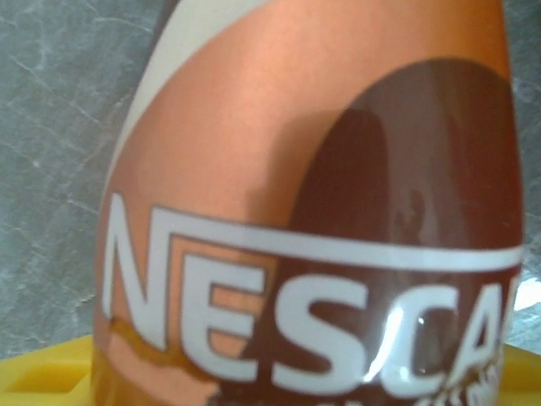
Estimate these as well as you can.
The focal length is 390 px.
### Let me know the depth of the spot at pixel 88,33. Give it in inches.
3.3

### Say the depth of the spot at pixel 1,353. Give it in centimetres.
11.1

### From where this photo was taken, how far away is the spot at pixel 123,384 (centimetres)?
4.3

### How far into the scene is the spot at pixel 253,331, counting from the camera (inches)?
1.5

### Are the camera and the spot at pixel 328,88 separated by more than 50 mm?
Nope.

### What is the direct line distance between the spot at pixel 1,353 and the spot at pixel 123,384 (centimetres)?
9.4

